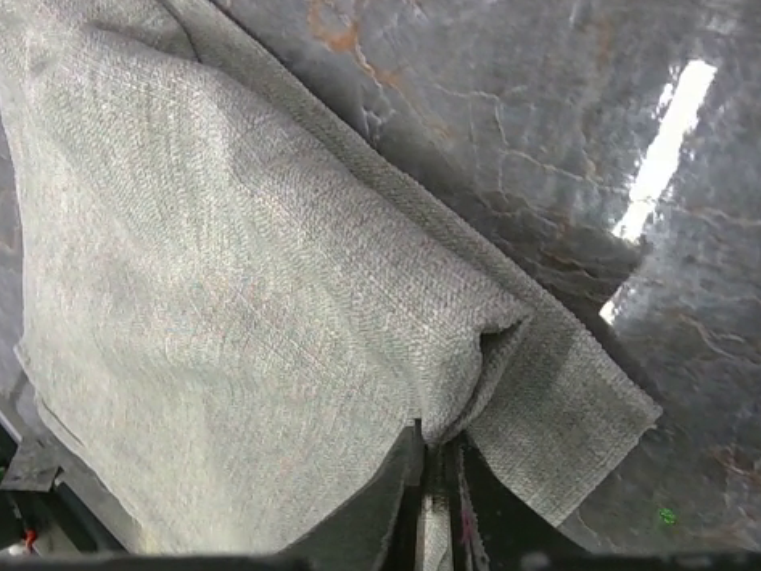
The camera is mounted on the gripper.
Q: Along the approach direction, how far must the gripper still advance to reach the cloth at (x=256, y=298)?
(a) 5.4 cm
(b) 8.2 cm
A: (a)
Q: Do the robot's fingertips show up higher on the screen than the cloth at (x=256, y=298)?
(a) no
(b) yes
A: (a)
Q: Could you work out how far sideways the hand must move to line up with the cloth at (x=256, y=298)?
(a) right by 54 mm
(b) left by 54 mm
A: (b)
